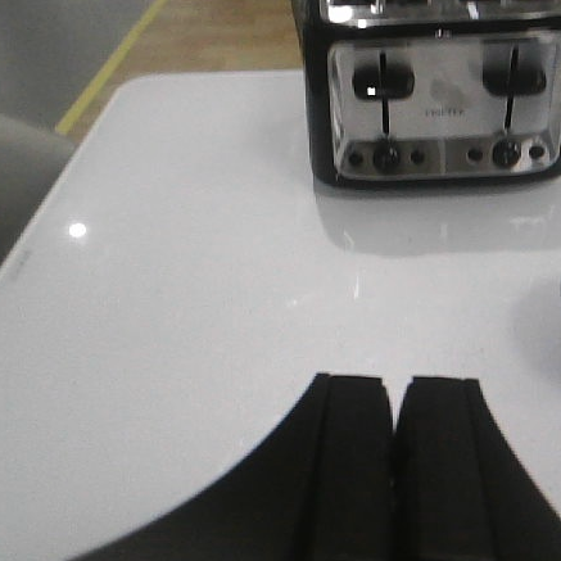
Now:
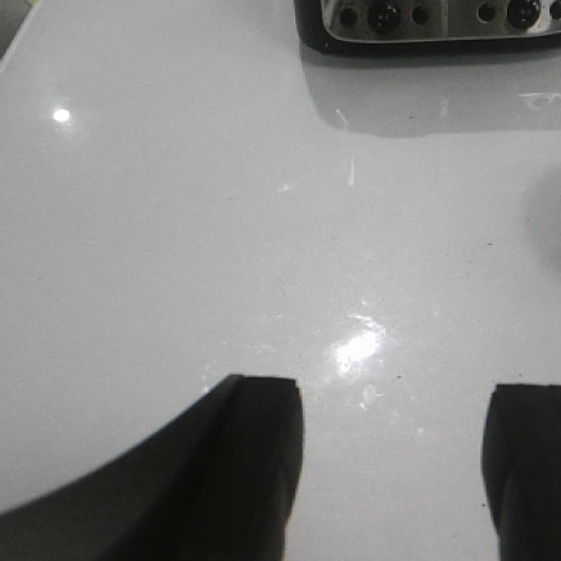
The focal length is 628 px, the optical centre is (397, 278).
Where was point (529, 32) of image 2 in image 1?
[512, 171]
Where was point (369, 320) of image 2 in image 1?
hidden
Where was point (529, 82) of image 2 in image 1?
[514, 211]
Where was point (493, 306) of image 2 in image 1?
hidden
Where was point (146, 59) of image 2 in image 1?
[179, 192]
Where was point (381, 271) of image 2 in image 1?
[384, 375]
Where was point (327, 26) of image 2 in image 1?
[338, 165]
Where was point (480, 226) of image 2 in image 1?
[473, 335]
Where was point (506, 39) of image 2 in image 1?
[493, 176]
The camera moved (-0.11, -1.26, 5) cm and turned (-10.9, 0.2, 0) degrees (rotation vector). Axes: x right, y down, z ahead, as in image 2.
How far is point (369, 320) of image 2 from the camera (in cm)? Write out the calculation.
Same point in image 1: hidden, so can't triangulate
Depth by eye ≈ 39.9 cm
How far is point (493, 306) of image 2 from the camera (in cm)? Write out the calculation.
Same point in image 1: hidden, so can't triangulate
Depth by eye ≈ 40.4 cm
